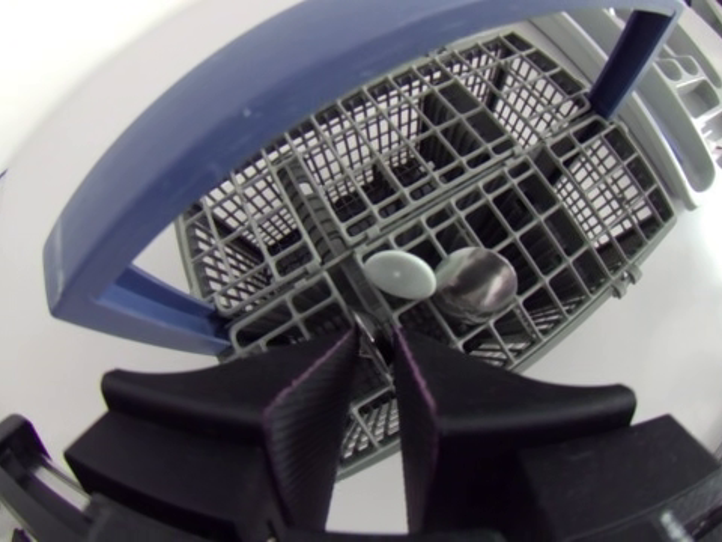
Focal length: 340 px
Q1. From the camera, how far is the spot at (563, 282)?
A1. 4.9 inches.

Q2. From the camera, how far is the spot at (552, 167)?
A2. 5.3 inches.

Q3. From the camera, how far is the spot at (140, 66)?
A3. 13.8 inches.

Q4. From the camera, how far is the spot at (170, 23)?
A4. 14.6 inches.

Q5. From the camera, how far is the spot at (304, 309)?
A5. 5.1 inches.

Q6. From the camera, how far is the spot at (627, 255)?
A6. 4.7 inches.

